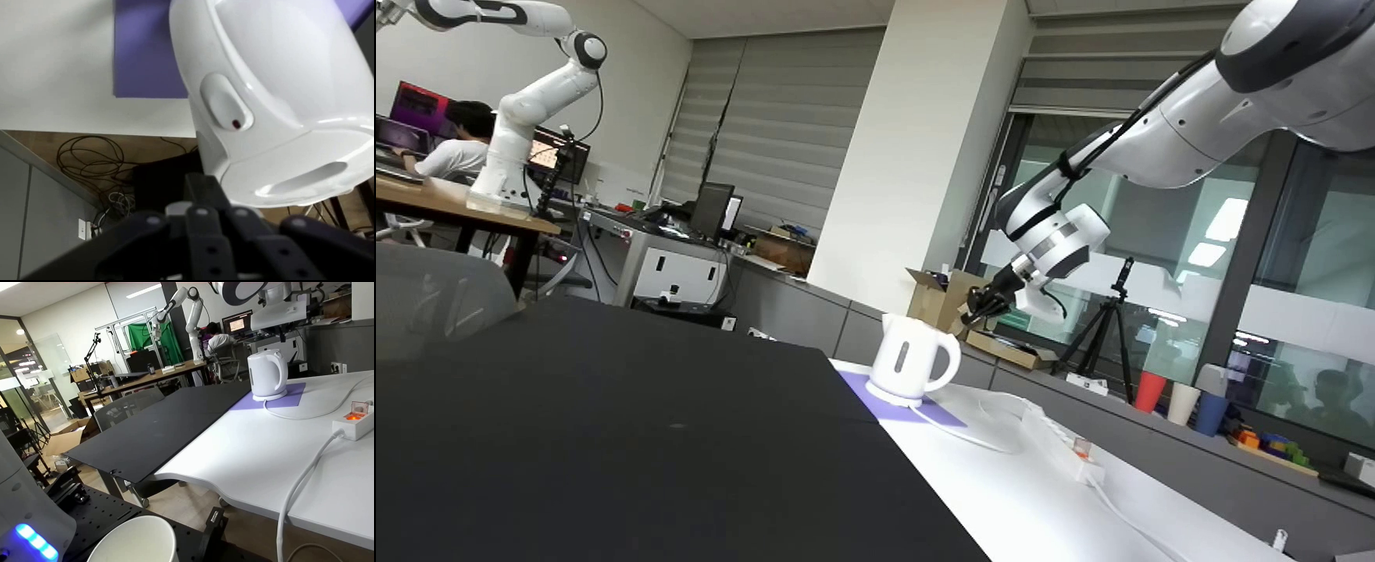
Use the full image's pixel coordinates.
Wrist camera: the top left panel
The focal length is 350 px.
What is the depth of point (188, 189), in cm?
15.2
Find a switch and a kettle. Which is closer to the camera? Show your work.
Switch: pixel (226, 102), depth ≈ 18.9 cm
Kettle: pixel (310, 56), depth ≈ 21.0 cm
Compare the depths: 18.9 < 21.0
Answer: switch
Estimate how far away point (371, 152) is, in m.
0.218
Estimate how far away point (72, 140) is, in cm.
177.5
